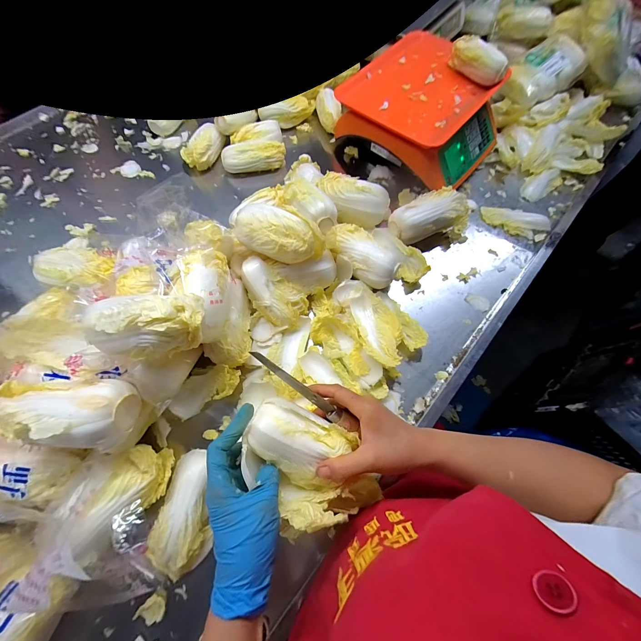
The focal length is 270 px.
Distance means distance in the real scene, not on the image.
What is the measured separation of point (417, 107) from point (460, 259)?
0.962 ft

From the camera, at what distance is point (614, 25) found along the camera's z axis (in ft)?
1.910

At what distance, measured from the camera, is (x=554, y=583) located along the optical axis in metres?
0.151

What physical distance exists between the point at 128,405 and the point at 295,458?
200mm

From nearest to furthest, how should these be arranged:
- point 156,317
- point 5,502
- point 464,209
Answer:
point 156,317
point 5,502
point 464,209

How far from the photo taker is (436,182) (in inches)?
20.22

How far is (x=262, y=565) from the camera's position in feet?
0.741

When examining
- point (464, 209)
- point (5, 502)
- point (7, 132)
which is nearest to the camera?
point (5, 502)

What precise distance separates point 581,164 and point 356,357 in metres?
0.628

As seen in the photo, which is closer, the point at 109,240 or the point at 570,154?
the point at 109,240

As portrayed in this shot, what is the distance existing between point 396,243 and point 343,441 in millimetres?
357

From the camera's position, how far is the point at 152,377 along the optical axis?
333mm

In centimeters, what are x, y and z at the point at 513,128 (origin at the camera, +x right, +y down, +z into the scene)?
(42.5, -42.3, 59.8)

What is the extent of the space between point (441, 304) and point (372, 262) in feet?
0.493

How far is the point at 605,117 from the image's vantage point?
2.100 feet

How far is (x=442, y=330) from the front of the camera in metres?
0.459

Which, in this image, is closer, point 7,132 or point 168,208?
point 168,208

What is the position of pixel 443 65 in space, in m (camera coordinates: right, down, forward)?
(0.248, -0.512, 0.543)

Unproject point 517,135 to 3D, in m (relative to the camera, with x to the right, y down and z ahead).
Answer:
(0.432, -0.405, 0.593)

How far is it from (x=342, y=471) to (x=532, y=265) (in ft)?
1.609

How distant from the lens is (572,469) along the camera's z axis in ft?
0.869

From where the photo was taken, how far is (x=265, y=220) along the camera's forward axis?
38.3 cm

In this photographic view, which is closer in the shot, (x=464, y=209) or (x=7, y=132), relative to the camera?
(x=464, y=209)
